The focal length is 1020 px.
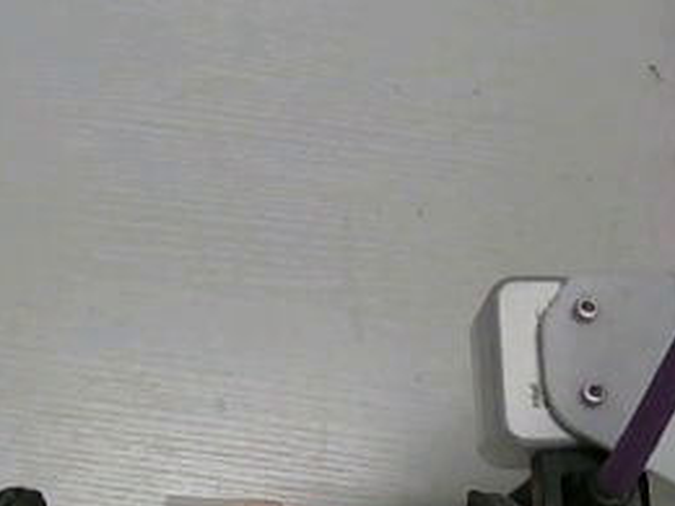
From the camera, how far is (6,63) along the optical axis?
0.430 m

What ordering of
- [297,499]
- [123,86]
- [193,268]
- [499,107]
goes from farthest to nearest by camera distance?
[499,107], [123,86], [193,268], [297,499]

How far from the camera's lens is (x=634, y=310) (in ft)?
0.774

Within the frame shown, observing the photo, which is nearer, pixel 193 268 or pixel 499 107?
pixel 193 268

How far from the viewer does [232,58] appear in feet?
1.485

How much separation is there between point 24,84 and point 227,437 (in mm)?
171

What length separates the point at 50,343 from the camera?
0.384m

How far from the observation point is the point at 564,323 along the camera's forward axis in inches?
9.17

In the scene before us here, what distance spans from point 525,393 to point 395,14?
0.286m

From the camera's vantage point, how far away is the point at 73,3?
449 millimetres

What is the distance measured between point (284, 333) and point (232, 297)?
25 millimetres

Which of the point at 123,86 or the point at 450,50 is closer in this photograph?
the point at 123,86

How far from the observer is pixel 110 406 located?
1.240ft

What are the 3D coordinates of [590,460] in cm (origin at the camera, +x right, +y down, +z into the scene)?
(5.7, 4.7, 22.7)

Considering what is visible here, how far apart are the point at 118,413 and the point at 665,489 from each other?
0.213m

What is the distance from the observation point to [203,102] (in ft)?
1.445

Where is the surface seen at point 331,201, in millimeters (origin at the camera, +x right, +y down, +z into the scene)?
(-3, -20, 433)

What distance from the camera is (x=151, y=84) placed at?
0.439m

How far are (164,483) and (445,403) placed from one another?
11.6cm

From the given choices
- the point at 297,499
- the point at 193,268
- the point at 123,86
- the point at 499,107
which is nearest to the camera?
the point at 297,499

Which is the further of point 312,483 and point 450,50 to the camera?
point 450,50

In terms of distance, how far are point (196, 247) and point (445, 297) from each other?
0.104m

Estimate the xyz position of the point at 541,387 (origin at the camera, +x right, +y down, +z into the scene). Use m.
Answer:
(0.046, 0.031, 0.229)
